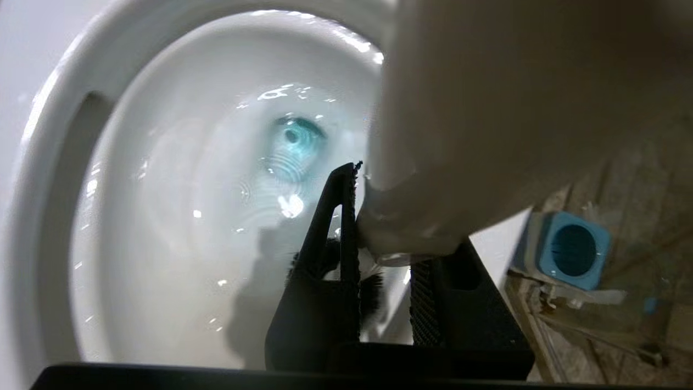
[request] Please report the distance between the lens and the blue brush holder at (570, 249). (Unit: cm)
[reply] Approx. 56 cm.
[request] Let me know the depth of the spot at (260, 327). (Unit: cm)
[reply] Approx. 36 cm.
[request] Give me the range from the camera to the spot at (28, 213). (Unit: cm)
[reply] Approx. 22 cm.
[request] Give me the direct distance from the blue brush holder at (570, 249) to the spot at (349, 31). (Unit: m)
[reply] Approx. 0.49 m.
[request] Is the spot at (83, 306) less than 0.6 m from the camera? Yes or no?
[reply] Yes.
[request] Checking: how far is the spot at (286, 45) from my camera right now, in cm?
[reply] Approx. 34 cm.
